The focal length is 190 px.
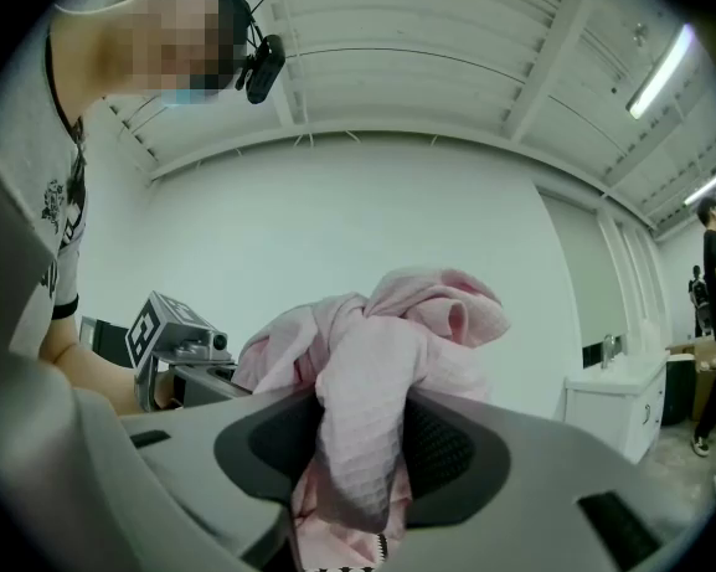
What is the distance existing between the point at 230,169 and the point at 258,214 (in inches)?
32.95

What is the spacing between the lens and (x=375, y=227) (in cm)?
121.7

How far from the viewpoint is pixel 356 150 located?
56.88 inches

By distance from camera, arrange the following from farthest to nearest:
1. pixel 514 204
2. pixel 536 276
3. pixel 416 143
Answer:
pixel 416 143 → pixel 514 204 → pixel 536 276

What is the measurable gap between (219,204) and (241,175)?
34.8cm

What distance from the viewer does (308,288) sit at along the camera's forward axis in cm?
113.5

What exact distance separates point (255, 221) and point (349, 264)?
0.83 metres

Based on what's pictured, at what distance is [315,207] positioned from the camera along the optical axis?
129.7 centimetres

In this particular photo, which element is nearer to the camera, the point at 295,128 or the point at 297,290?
the point at 297,290

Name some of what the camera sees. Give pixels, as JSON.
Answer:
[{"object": "cloth", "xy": [362, 433]}]

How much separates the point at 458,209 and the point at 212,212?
6.653ft

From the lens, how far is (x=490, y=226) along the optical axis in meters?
1.17

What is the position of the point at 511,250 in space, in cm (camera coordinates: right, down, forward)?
(109.5, -26.1, 110.0)

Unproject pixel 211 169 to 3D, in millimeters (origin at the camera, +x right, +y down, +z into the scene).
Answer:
(-1604, -1271, 1570)

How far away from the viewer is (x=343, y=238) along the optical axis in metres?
1.21

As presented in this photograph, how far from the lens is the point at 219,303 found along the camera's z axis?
113.7 centimetres

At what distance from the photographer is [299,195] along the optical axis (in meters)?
1.34

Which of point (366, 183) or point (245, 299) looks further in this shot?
point (366, 183)
